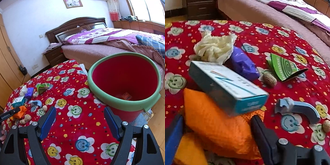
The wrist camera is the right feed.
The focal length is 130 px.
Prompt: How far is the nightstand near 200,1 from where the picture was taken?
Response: 127 centimetres

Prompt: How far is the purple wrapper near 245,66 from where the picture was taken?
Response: 18 centimetres

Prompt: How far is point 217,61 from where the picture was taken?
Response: 17 centimetres

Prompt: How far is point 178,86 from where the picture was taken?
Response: 15 centimetres

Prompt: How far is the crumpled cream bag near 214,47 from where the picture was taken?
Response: 17 centimetres

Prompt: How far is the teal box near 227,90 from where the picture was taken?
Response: 10 centimetres

